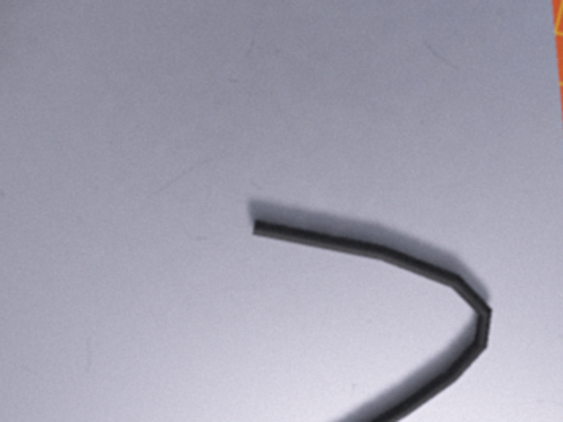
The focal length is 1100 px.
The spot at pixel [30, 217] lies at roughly 27.5 centimeters from the camera.
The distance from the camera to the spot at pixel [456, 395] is 28.6 centimeters.
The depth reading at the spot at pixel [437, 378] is 28.2 centimeters.
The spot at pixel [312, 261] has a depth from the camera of 27.8 centimeters.
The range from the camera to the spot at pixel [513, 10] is 26.4 centimeters.
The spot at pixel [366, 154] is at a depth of 27.2 centimeters.
